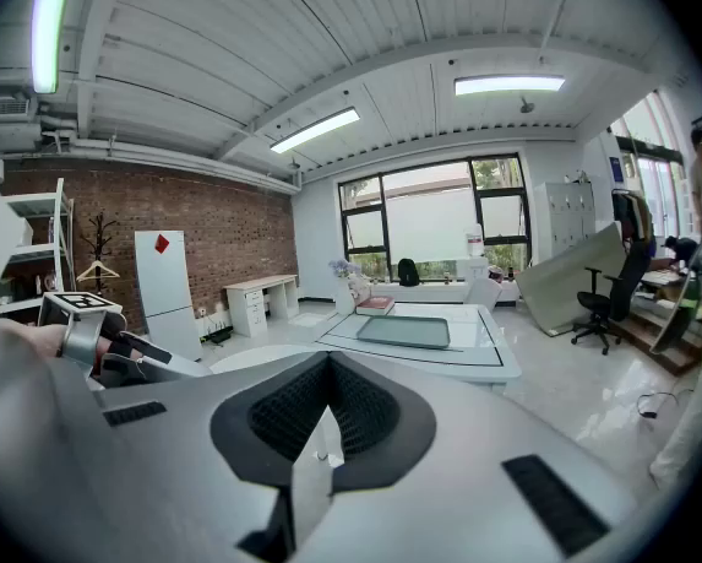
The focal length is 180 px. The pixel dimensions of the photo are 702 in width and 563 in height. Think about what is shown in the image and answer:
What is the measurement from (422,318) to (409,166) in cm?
340.6

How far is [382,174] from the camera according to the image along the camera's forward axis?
11.105ft

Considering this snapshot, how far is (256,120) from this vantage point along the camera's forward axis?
1.645 m

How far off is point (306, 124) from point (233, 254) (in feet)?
7.746

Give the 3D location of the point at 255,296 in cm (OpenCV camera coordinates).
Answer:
(-139.0, 23.3, 249.7)

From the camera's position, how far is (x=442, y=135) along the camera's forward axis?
244.6 centimetres

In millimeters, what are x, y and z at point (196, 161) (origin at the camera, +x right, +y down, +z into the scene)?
(-2138, -1660, 1755)

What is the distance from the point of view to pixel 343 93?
59.94 inches

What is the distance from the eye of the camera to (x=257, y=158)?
2682mm

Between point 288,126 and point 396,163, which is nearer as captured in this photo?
point 288,126

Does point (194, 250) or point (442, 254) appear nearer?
point (194, 250)

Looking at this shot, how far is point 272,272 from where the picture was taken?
3.562m

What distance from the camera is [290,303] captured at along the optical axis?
342.0 cm

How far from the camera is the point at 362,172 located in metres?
3.320

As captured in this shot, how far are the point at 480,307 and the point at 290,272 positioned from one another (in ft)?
12.434

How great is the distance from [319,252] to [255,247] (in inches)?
54.19

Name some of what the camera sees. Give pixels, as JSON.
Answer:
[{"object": "plate", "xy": [256, 358]}]

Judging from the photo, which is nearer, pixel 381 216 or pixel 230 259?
pixel 230 259
